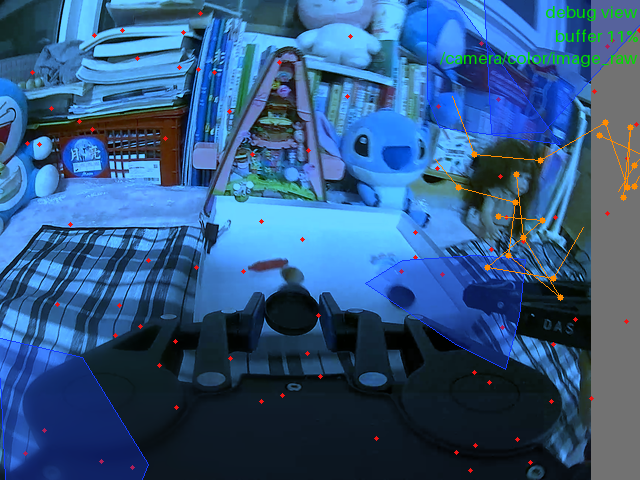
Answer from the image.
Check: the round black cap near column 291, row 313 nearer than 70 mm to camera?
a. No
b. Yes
a. No
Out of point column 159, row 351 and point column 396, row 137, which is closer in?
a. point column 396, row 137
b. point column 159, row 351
b. point column 159, row 351
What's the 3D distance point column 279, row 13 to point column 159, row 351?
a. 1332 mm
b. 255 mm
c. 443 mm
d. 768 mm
d. 768 mm
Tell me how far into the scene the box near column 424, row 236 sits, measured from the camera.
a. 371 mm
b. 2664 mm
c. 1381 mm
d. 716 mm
a. 371 mm
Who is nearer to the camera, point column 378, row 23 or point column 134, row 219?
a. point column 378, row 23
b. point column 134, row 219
b. point column 134, row 219
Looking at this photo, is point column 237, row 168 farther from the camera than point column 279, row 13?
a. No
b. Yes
a. No
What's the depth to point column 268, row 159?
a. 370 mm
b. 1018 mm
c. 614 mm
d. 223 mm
a. 370 mm
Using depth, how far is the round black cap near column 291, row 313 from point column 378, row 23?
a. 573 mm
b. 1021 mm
a. 573 mm
